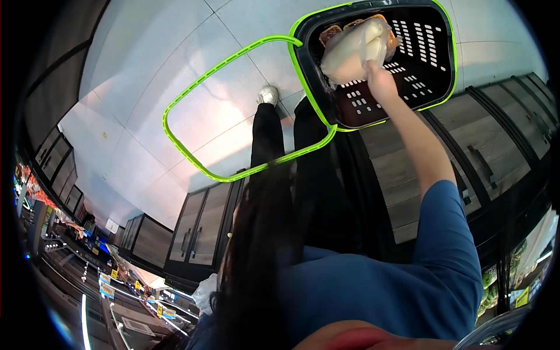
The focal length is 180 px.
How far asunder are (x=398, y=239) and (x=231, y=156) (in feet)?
3.536

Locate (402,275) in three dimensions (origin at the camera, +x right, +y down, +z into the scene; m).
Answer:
(0.129, 0.120, 0.147)

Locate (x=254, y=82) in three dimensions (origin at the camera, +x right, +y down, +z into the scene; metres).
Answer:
(-0.176, -0.442, 0.827)

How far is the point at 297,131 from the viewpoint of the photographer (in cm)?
80.1

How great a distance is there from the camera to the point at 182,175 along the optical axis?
59.28 inches

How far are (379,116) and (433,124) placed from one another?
0.506m

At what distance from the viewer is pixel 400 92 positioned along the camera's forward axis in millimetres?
517

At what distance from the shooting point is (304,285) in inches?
6.94

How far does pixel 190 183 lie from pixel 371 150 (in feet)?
5.158

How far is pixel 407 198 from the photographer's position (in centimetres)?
57.0

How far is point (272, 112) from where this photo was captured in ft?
2.949

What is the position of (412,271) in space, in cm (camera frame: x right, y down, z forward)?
(14.2, 11.7, 14.4)

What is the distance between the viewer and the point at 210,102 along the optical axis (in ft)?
2.985

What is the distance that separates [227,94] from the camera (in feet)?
2.857

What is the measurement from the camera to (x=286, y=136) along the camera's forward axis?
2.981 feet

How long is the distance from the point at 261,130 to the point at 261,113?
0.098m
